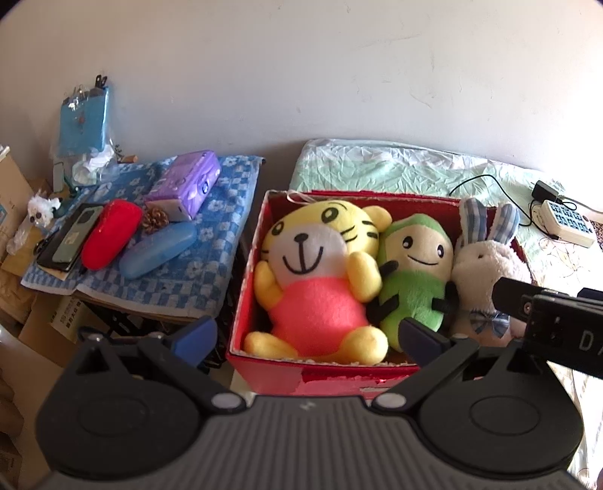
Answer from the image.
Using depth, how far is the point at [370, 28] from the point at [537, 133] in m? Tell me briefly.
0.509 m
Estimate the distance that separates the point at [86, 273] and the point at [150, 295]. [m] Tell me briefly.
roughly 0.170 m
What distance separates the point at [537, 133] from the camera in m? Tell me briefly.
0.509 m.
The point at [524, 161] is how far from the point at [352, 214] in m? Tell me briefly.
Just about 0.680 m.
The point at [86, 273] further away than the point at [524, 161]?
No
